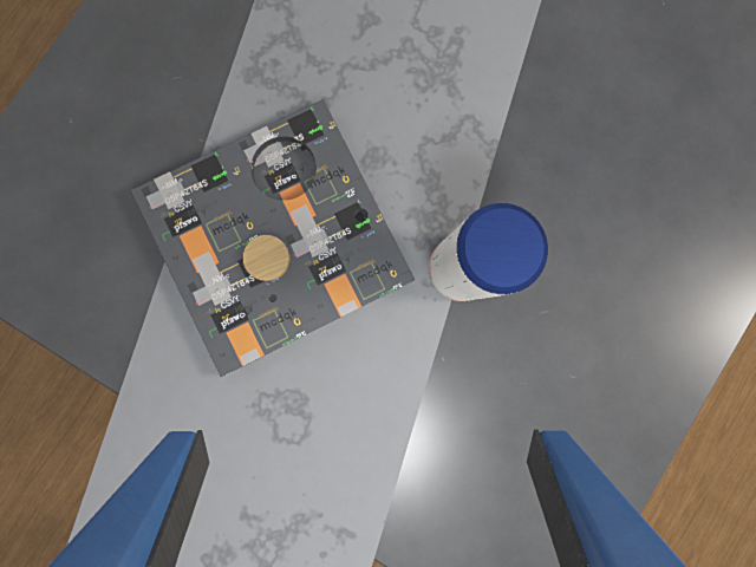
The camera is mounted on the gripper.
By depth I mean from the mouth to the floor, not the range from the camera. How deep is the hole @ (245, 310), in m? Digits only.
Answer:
0.003
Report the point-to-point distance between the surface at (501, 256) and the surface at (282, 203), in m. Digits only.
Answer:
0.193
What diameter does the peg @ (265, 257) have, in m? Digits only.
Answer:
0.035
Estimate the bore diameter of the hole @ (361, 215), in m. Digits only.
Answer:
0.011
